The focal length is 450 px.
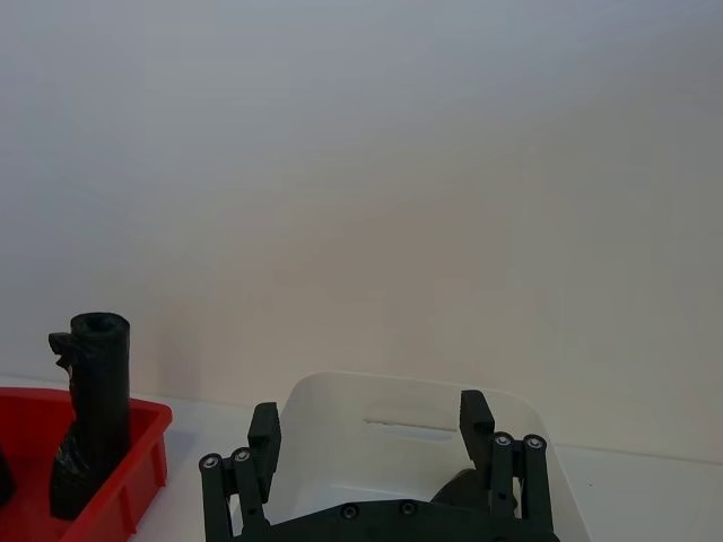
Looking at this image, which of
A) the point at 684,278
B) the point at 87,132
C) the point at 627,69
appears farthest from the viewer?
the point at 87,132

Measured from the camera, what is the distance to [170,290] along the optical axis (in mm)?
460

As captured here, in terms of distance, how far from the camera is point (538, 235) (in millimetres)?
383

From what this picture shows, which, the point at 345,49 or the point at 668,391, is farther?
the point at 668,391

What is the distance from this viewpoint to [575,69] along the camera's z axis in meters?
0.33

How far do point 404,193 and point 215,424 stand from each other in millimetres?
315

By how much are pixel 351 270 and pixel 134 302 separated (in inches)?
9.41

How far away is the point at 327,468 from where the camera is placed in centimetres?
39.7

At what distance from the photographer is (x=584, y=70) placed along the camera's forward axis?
13.07 inches

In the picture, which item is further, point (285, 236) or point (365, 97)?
point (285, 236)

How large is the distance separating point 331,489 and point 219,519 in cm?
30.2

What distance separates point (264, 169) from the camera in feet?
1.31

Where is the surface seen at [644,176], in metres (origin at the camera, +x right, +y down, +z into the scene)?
(0.227, -0.076, 0.352)

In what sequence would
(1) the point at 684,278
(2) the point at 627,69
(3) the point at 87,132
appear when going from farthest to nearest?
(3) the point at 87,132 > (1) the point at 684,278 > (2) the point at 627,69

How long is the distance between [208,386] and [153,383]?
0.221 ft

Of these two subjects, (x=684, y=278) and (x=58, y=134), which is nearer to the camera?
(x=684, y=278)

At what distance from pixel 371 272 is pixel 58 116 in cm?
32.4

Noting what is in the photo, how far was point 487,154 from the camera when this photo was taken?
1.199 ft

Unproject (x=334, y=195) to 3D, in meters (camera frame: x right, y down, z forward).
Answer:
(-0.022, -0.067, 0.398)

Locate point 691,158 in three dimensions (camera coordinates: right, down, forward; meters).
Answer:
(0.258, -0.088, 0.342)

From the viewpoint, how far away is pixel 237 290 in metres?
0.45

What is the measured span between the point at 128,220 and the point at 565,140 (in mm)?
405

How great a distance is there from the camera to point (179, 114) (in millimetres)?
391
